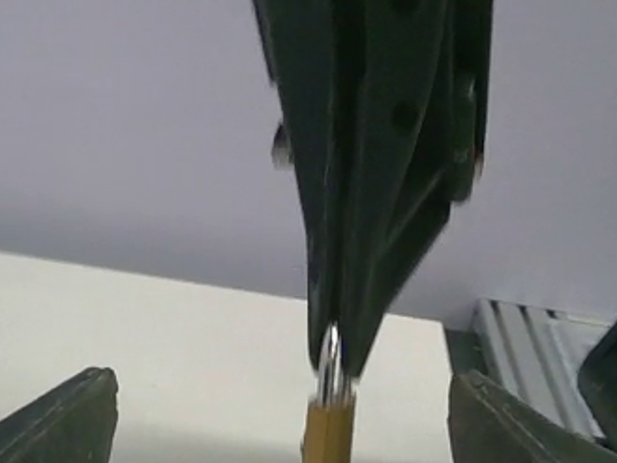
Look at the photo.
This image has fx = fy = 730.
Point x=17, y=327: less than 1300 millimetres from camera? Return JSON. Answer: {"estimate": true}
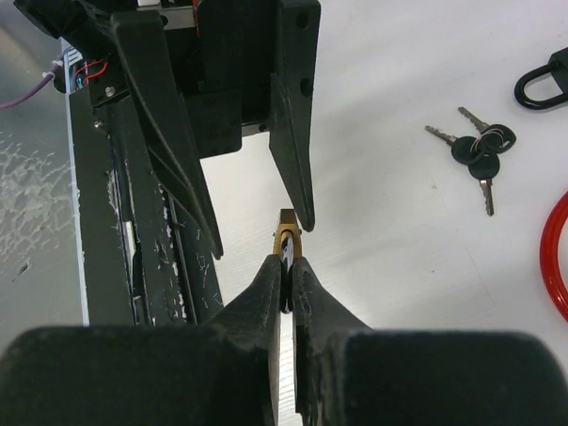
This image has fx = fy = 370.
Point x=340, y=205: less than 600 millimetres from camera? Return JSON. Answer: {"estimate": true}
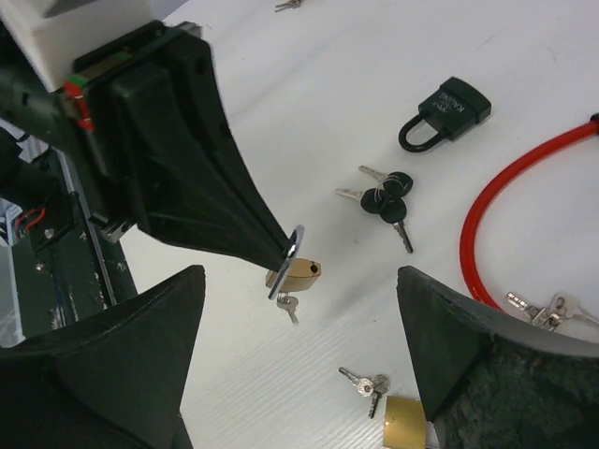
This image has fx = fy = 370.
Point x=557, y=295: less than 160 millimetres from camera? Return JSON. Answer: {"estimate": false}
